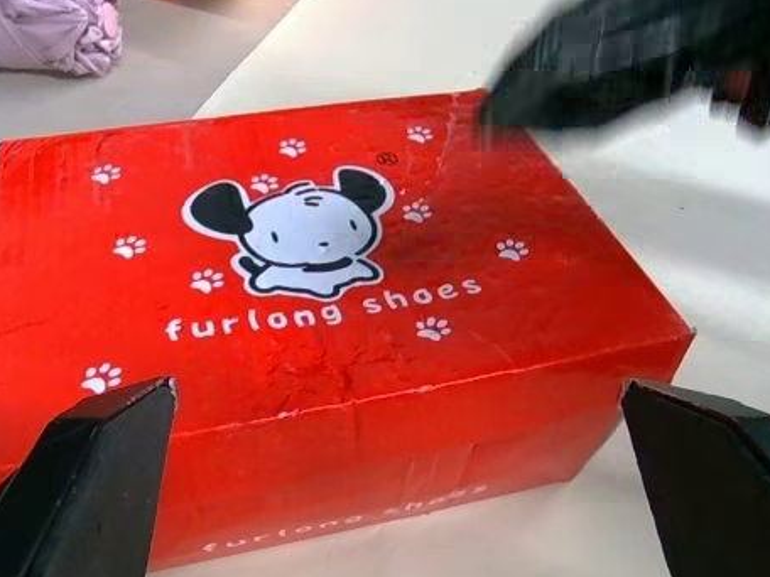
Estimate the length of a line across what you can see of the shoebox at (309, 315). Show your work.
Actual span ≈ 16.5 cm
Edges: (288, 112), (333, 529)
Span in pixels = √((333 − 288)² + (529 − 112)²) = 419 px
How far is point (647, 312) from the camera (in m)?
0.205
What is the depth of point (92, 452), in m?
0.072
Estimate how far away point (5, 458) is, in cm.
15.5
